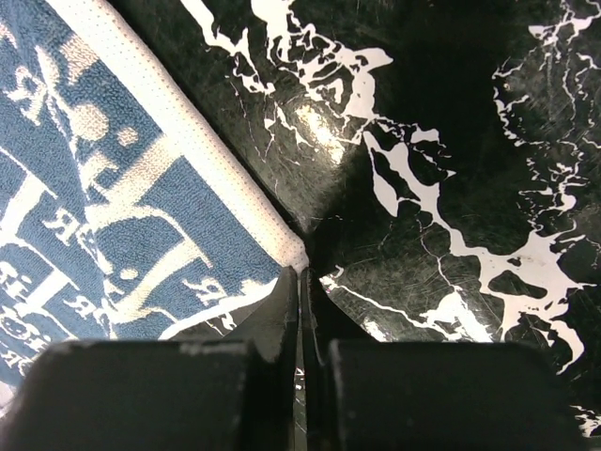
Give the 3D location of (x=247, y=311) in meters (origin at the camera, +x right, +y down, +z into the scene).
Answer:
(-0.026, 0.037, 0.168)

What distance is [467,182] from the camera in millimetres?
111

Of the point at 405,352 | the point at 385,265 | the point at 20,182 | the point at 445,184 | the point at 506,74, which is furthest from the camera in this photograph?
the point at 20,182

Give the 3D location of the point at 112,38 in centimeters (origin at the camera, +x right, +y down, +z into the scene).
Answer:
(-6.1, -6.0, 11.5)

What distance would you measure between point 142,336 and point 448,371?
0.200 m

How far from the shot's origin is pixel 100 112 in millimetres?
128

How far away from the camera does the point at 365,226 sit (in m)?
0.131

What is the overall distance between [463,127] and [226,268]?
0.104 meters

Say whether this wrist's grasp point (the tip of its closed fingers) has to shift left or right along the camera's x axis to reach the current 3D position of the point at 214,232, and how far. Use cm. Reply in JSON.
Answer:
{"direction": "left", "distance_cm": 3.4}

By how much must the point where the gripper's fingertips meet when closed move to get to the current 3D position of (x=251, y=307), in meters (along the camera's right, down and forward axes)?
(-0.022, 0.016, 0.016)

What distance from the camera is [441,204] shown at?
11.7 centimetres

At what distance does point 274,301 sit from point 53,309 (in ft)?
0.590

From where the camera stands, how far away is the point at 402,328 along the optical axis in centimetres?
15.3

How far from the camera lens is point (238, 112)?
0.121 meters

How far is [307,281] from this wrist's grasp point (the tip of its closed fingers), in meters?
0.023

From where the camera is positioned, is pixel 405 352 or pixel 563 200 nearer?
pixel 405 352

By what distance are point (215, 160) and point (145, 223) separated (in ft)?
0.158

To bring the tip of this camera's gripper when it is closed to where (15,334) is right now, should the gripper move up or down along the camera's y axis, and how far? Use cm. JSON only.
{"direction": "down", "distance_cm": 5.3}

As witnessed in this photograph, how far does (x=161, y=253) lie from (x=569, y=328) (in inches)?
6.34

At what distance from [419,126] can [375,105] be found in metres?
0.014

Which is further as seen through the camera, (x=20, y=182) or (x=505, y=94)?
(x=20, y=182)

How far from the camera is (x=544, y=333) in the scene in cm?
13.2

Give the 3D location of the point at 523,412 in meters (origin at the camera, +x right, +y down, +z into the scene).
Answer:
(0.018, 0.015, 0.030)

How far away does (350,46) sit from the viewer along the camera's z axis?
0.100 metres

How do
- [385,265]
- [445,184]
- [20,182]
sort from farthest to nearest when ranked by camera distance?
1. [20,182]
2. [385,265]
3. [445,184]

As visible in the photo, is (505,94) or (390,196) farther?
(390,196)

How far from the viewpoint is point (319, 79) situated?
0.351 feet
